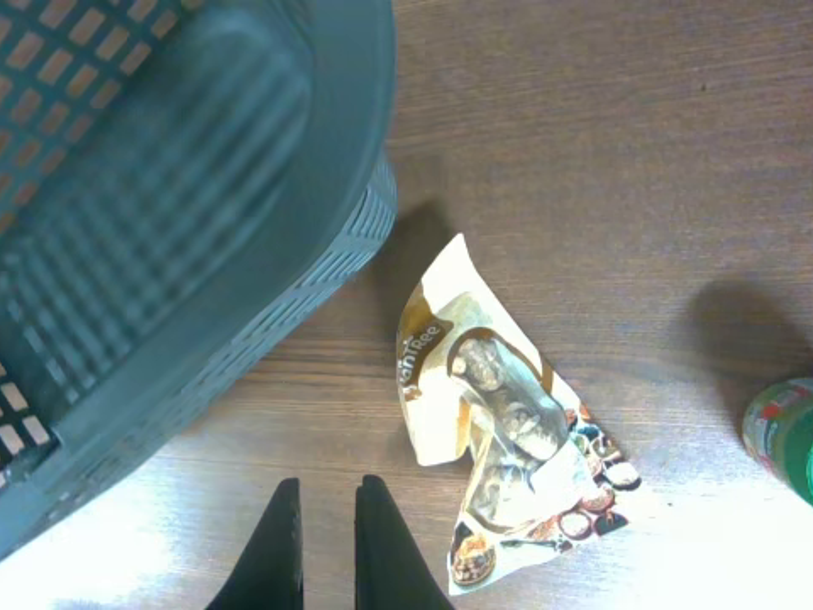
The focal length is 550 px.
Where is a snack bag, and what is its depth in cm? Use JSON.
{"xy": [492, 405], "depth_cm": 34.8}
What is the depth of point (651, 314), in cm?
36.0
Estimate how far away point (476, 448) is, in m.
0.35
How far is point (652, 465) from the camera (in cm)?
36.4
